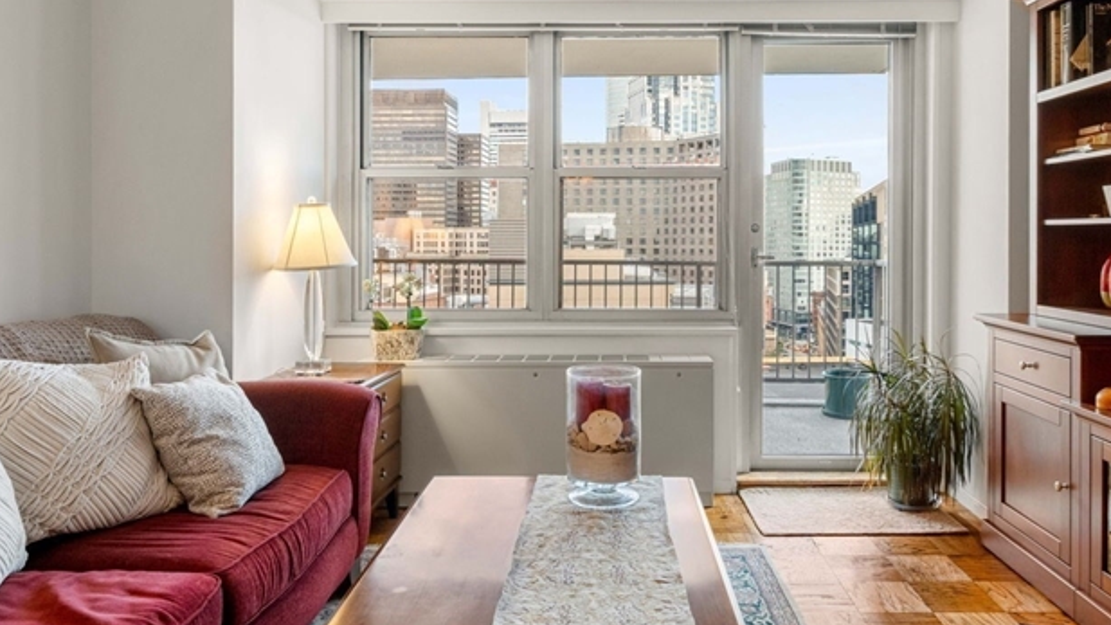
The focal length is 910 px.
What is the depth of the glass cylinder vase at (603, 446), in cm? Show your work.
Endpoints: (603, 364), (603, 508)
Actual span ≈ 33.9 cm
Span in the image = 508 - 364 = 144 px
Distance from the camera = focal length × actual span / span in the image = 910 × 33.9 / 144 = 214.2 cm
